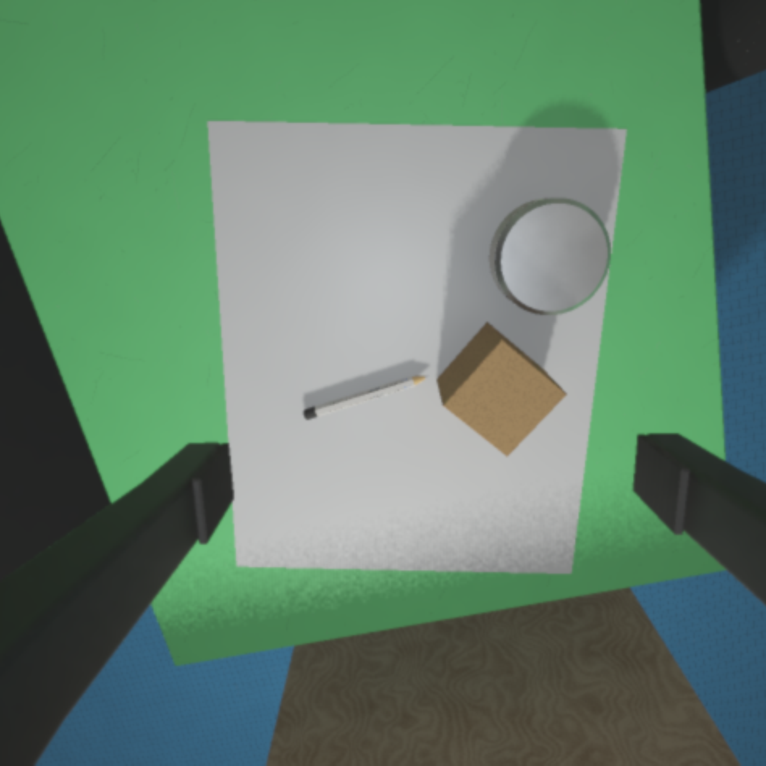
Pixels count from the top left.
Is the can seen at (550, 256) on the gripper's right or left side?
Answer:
Right, that's it.
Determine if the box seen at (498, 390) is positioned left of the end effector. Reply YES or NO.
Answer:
NO
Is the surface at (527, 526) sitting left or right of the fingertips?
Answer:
Right, as far as I can tell.
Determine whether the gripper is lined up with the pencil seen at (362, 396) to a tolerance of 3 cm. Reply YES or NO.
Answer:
NO
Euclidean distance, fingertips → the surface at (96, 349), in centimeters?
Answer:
Looks like 41.2 cm.
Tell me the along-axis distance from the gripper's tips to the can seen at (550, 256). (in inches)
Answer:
11.0 in ahead.
